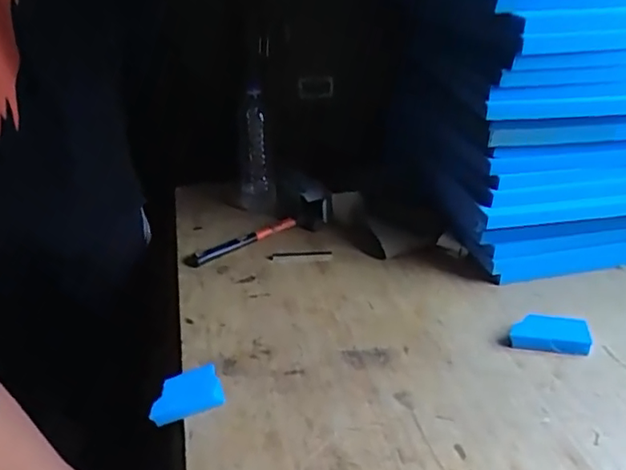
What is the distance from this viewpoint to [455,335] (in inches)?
35.05

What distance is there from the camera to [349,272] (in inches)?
42.08

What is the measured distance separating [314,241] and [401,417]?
0.53 metres

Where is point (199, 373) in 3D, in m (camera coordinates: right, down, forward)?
(-0.153, 0.188, 0.784)

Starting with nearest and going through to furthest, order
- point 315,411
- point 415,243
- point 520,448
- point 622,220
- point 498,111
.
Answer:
point 520,448
point 315,411
point 498,111
point 622,220
point 415,243

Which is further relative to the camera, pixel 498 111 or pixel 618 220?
pixel 618 220

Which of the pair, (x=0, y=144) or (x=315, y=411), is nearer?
(x=315, y=411)

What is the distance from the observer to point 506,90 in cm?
85.9

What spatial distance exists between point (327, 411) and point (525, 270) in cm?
49.1

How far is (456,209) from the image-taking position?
106.0 cm

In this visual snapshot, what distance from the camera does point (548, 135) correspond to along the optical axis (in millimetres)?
936

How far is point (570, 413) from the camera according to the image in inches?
29.59

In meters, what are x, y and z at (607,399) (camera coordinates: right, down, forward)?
(0.392, 0.218, 0.767)

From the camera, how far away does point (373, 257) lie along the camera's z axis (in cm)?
108.9

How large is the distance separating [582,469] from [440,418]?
0.17 metres

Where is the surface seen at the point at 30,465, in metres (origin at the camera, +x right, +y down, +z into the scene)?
(-0.148, 0.121, 0.302)

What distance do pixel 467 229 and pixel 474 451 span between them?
440 mm

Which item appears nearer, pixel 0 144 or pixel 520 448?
pixel 520 448

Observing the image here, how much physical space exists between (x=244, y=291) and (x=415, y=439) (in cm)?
41.8

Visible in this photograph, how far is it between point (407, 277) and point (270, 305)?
0.851 ft

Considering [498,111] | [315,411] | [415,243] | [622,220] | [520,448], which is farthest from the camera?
[415,243]

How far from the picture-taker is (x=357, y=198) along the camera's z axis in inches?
45.52

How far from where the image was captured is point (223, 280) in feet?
3.47
